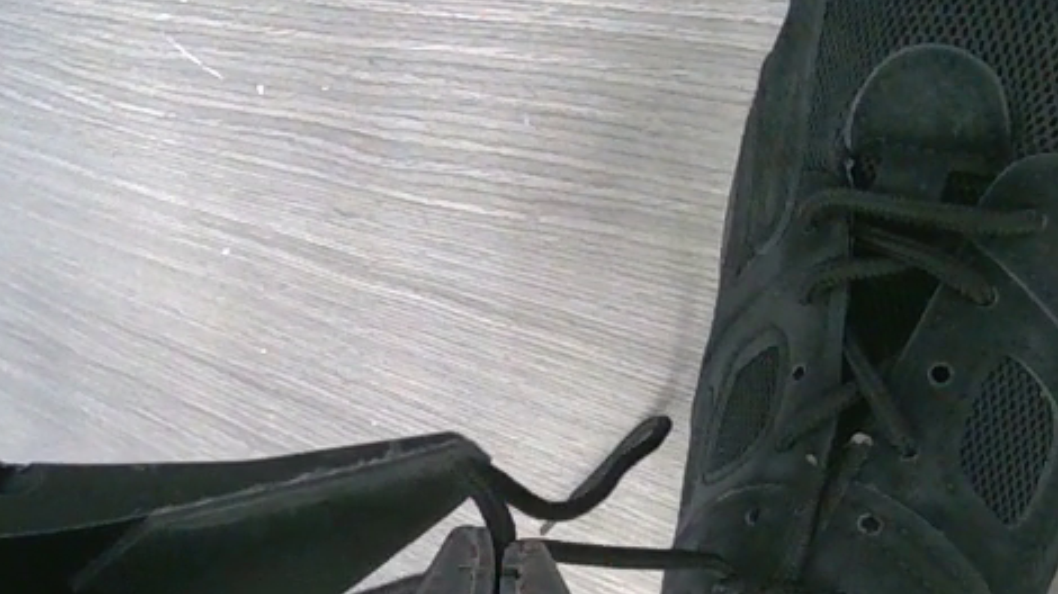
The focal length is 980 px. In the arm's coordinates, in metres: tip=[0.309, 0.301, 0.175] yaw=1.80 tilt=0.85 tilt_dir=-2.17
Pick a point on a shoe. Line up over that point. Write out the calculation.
Shoe: pixel (1020, 75)
Spot straight below the gripper: (730, 435)
Gap right in the image ~ 0.046 m
Gap up in the image ~ 0.073 m
Image right, in the arm's axes = (cos(yaw), sin(yaw)) = (cos(1.80), sin(1.80)) = (-0.227, 0.974)
Image up, in the arm's axes = (-sin(yaw), cos(yaw)) = (-0.974, -0.227)
Move = gap right * image right + gap up * image up = 0.046 * (-0.227, 0.974) + 0.073 * (-0.974, -0.227) = (-0.082, 0.028) m
Goal = tip + move = (0.309, 0.301) + (-0.082, 0.028) = (0.227, 0.329) m
Distance to move = sqrt((-0.082)**2 + 0.028**2) = 0.087 m
Lined up to begin with (within 0.02 m)? 0.087 >= 0.02, so no
